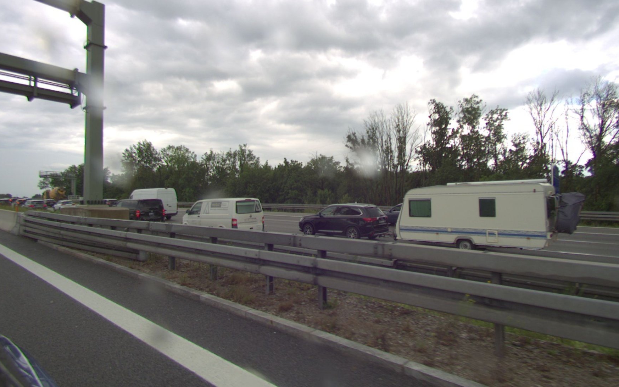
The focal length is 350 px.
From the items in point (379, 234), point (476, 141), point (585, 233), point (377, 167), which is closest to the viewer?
point (585, 233)

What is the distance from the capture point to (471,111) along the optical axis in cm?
6202

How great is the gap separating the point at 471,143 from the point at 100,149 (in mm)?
59713

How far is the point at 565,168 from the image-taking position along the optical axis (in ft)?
180

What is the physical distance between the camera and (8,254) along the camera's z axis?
903cm

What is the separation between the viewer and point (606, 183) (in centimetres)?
4232

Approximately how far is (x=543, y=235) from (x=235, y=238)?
9826 millimetres

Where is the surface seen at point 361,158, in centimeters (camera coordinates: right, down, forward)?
(914, -592, 6196)

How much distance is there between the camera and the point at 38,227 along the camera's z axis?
1106 cm

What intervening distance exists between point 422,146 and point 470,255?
58835 millimetres

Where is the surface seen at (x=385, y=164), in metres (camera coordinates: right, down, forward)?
(14.28, -5.23, 66.41)

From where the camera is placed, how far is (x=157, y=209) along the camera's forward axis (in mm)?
21970

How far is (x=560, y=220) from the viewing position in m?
10.5

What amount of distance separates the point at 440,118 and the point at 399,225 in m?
52.3

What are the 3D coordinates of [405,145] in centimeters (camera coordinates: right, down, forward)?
(1743, -854, 6427)

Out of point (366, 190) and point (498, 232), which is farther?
point (366, 190)

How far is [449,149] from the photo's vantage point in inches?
2578

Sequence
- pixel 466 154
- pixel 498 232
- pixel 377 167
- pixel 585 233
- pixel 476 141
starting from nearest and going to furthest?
pixel 585 233 < pixel 498 232 < pixel 476 141 < pixel 466 154 < pixel 377 167

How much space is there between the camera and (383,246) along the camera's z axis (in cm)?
1486

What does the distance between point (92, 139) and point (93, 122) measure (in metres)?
0.71

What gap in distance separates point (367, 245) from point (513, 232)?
5.69 metres

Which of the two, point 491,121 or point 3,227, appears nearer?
point 3,227
